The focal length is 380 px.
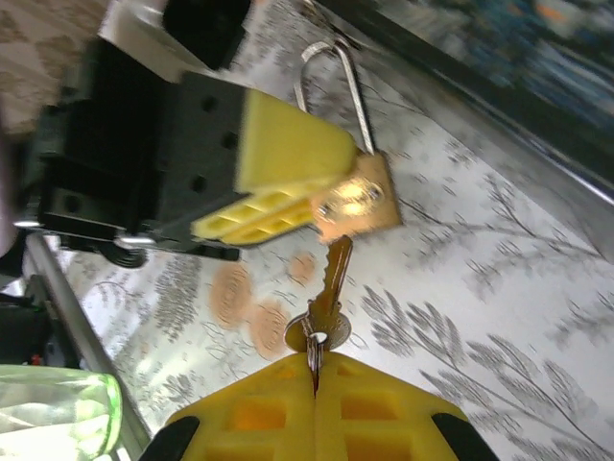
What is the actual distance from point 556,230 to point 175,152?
0.436 feet

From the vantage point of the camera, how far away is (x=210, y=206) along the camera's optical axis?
119 mm

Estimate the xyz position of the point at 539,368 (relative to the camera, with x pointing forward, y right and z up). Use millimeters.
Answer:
(121, 75, -45)

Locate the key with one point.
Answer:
(325, 294)

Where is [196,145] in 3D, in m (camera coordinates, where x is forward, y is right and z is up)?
(0.124, -0.038, 0.028)

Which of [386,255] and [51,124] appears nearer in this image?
[51,124]

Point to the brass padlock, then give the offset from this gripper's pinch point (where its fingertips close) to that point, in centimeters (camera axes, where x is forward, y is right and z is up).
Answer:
(356, 201), offset (2.8, 1.4, 4.5)

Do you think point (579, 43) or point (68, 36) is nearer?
point (579, 43)

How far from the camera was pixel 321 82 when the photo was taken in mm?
217

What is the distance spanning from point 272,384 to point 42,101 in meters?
0.710

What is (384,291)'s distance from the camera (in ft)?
0.533

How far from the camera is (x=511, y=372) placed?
0.125 metres

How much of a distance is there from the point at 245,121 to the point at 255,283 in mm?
118

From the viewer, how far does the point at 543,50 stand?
14.1cm

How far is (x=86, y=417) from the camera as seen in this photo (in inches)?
10.20

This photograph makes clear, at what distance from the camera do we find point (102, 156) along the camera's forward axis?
0.426 ft

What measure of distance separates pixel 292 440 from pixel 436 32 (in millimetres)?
180

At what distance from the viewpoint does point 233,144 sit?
0.118 metres

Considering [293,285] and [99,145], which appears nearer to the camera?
[99,145]
